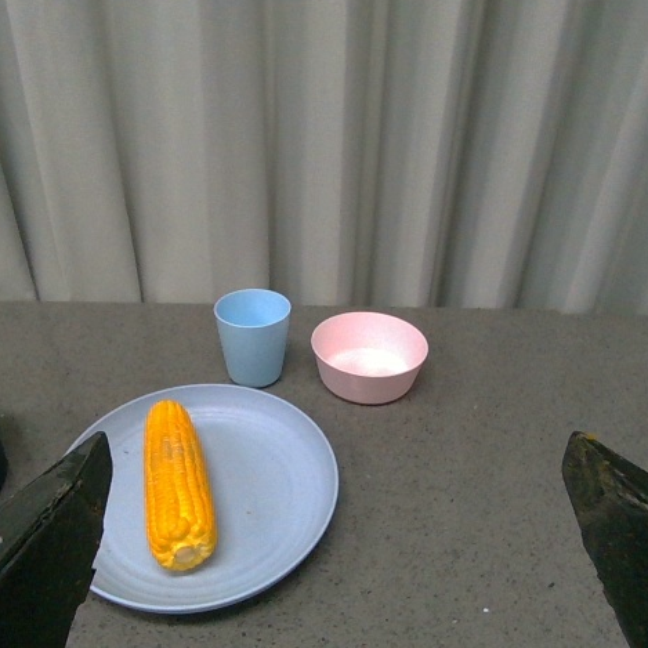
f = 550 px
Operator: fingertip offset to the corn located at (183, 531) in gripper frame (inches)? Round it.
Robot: 3 inches to the left, 9 inches down and 7 inches forward to get there.
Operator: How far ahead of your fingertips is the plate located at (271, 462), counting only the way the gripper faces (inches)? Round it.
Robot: 11 inches ahead.
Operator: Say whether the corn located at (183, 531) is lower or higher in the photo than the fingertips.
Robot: In the photo, the corn located at (183, 531) appears lower than the fingertips.
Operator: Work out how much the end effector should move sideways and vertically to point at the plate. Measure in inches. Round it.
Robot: Jog 1 inch to the left and 11 inches down.
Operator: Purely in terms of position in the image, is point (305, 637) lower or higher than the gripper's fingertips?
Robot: In the image, point (305, 637) appears lower than the gripper's fingertips.
